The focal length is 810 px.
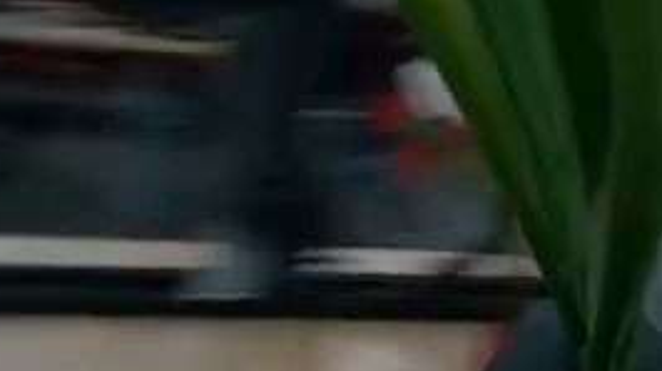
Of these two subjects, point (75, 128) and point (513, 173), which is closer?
point (513, 173)

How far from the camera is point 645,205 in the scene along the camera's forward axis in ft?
0.250

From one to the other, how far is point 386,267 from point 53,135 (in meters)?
3.062

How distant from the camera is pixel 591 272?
3.14 inches

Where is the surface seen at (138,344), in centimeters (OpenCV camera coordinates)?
(-16.8, 14.5, 78.2)

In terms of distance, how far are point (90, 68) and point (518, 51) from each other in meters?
3.786

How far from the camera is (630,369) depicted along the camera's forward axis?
3.15 inches

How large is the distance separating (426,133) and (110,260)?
1.529ft

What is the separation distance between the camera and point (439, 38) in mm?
80

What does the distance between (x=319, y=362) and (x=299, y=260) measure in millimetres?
122

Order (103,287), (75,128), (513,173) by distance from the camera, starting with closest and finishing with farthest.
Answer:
(513,173)
(103,287)
(75,128)

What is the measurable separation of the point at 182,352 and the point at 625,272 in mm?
726

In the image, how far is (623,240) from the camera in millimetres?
78

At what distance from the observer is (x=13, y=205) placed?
11.232ft

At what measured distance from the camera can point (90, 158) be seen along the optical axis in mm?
3712

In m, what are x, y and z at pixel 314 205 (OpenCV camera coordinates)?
(-0.012, 0.020, 0.808)

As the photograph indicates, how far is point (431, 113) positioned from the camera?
0.588m

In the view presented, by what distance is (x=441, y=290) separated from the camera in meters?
0.856

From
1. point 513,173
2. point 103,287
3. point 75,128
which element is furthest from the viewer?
point 75,128

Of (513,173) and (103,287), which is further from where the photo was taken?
(103,287)

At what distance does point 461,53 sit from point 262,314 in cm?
77.9

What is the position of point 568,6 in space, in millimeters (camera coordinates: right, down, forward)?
(22, -17, 72)
